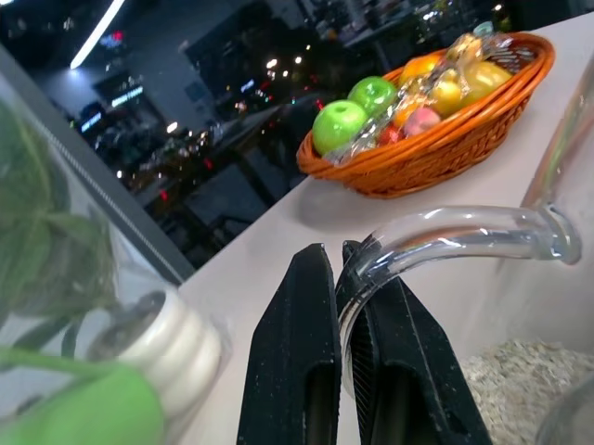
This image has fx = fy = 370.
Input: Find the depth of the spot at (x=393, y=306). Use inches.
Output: About 2.7 inches.
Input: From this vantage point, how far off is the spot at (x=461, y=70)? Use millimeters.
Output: About 312 millimeters.
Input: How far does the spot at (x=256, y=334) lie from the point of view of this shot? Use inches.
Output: About 2.6 inches.
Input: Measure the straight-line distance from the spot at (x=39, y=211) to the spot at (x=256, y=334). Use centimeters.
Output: About 20.4 centimeters.
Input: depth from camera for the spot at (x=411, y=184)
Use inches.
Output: About 14.2 inches.
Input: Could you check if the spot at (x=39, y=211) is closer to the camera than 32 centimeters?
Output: Yep.
